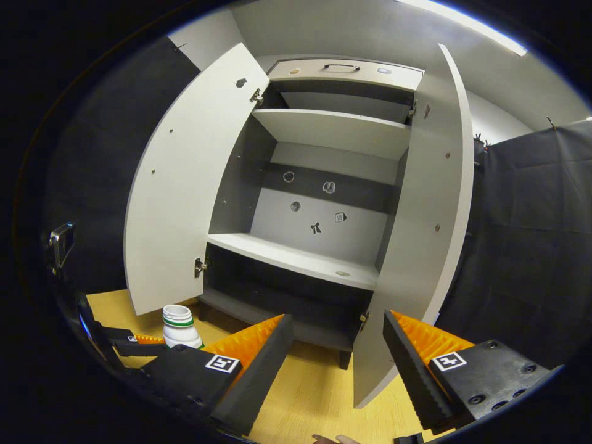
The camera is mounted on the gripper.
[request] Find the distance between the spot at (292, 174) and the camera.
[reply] I'd estimate 0.726 m.
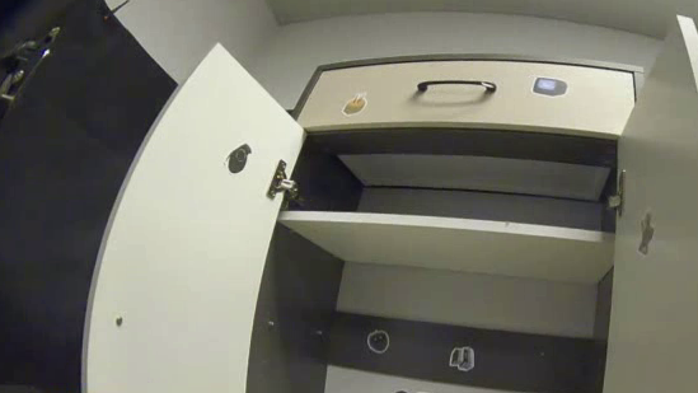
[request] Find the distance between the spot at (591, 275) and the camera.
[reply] I'd estimate 0.539 m.
